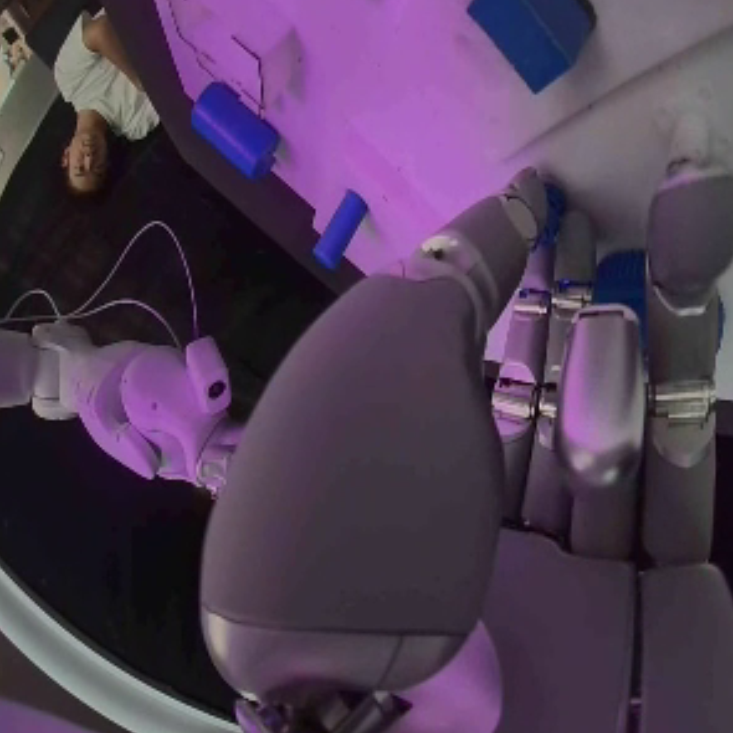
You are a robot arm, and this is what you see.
**Question:** Work out how far the surface at [351, 45] is from the surface at [719, 140].
**Answer:** 128 millimeters

**Question:** Along the optical axis, what's the offset from the surface at [565, 23] to the surface at [299, 182]?
**Answer:** 222 millimeters

**Question:** The surface at [304, 60] is how far from the camera?
**Answer:** 134 millimeters

**Question:** Distance of the surface at [361, 237] from the lens?
**Answer:** 234 millimeters

**Question:** If I drew a straight line from the surface at [304, 60] to the surface at [565, 23], how long would it be?
**Answer:** 131 millimeters

**Question:** Determine whether the surface at [622, 254] is positioned at a distance of less than 200 millimeters from the camera.
**Answer:** Yep

**Question:** Is the surface at [351, 45] further away from the camera than the surface at [719, 140]?
**Answer:** Yep

